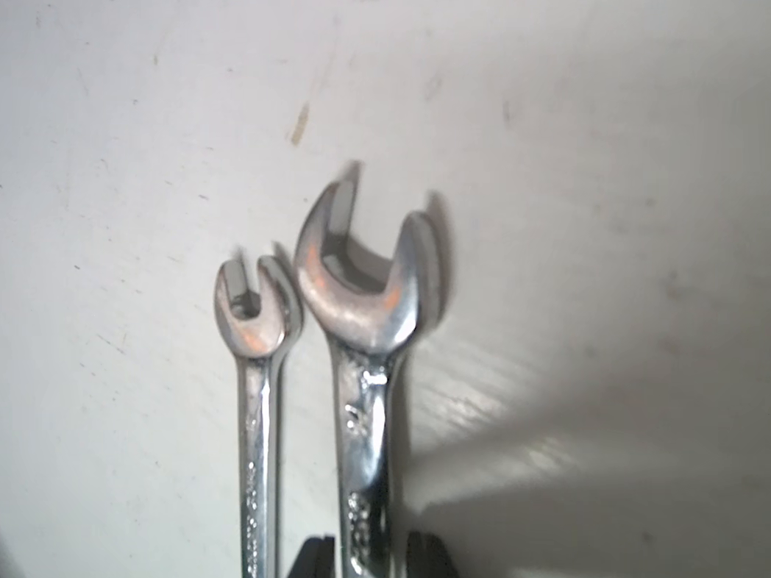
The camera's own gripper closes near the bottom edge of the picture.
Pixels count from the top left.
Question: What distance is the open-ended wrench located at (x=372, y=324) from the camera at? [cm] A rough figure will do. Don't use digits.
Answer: eight centimetres

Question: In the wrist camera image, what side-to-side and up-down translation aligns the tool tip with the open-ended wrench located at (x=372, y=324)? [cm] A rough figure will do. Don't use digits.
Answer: zero centimetres right, four centimetres up

